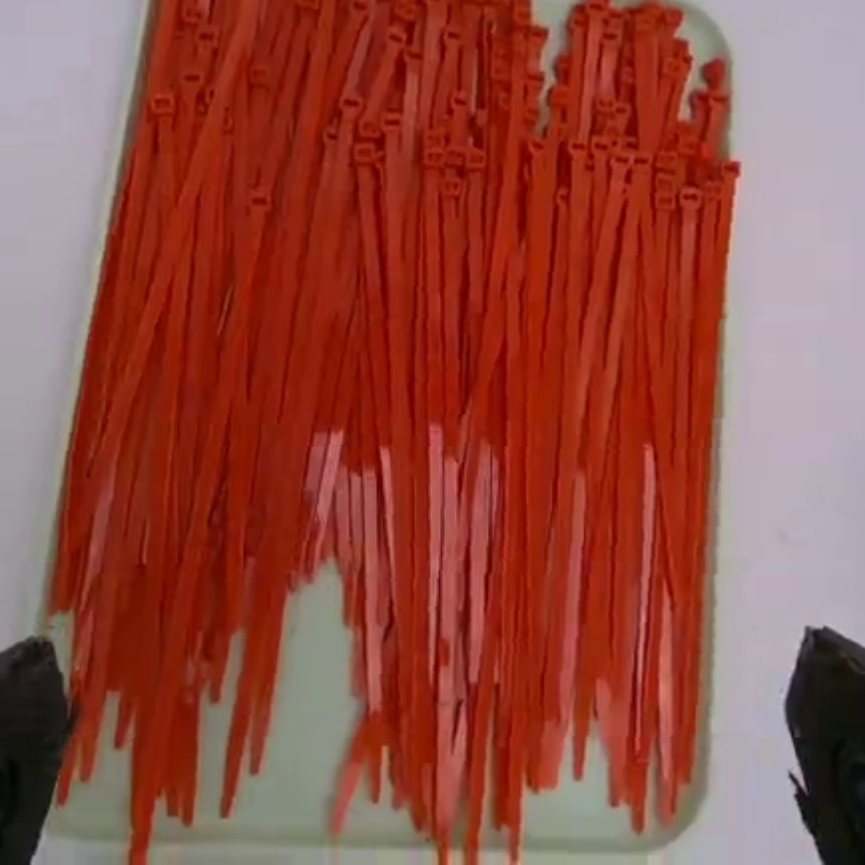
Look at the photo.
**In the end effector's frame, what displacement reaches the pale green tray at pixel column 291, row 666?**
left: 5.1 centimetres; down: 15.0 centimetres; forward: 14.9 centimetres

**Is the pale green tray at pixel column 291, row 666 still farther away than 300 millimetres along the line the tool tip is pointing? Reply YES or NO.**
NO

